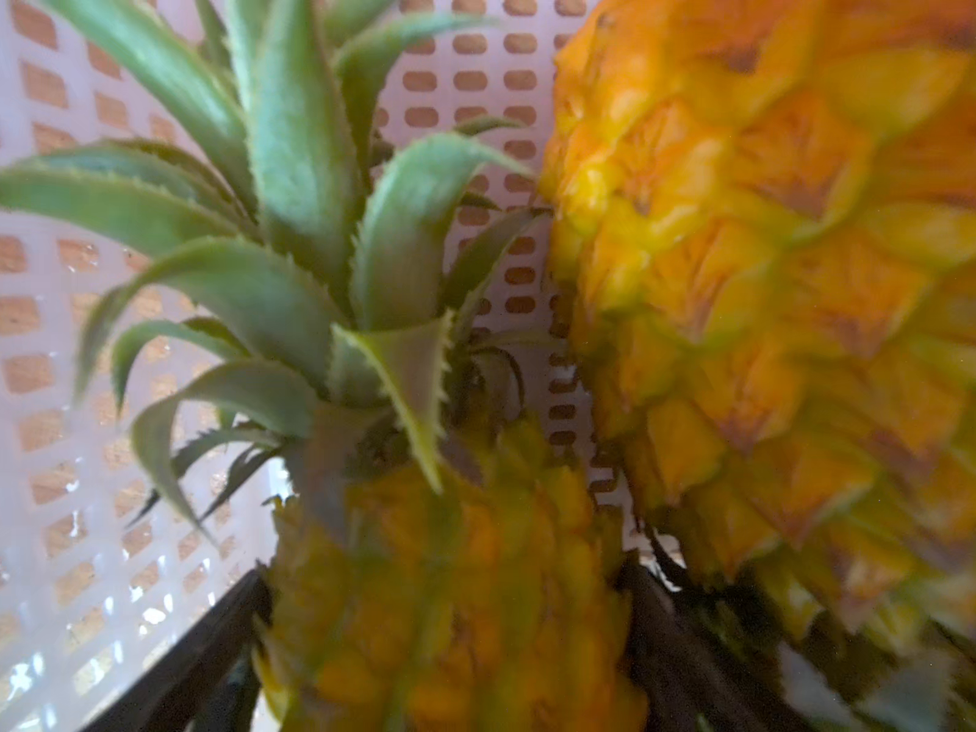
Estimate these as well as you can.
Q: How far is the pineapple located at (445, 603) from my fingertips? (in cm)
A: 3.0
